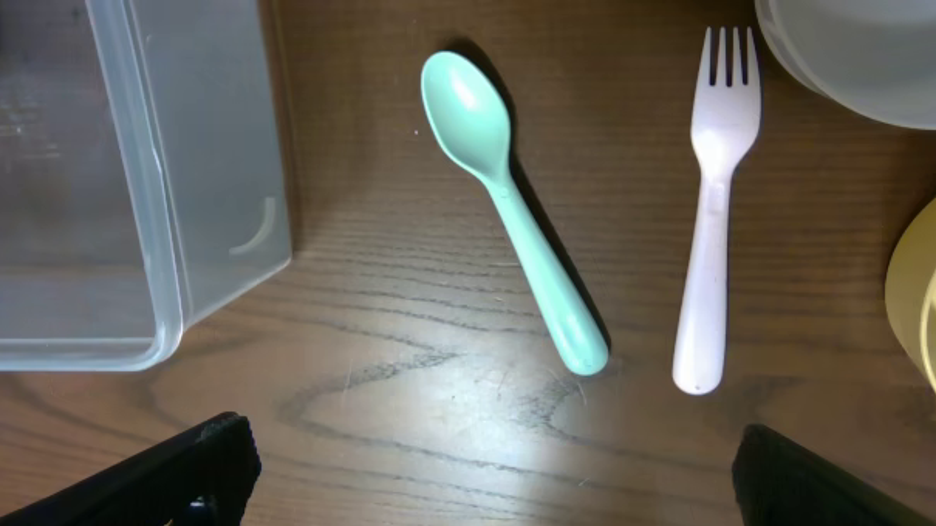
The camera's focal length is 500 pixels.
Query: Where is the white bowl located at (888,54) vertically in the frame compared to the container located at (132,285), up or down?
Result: Up.
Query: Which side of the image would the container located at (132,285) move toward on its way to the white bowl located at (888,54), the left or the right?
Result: Right.
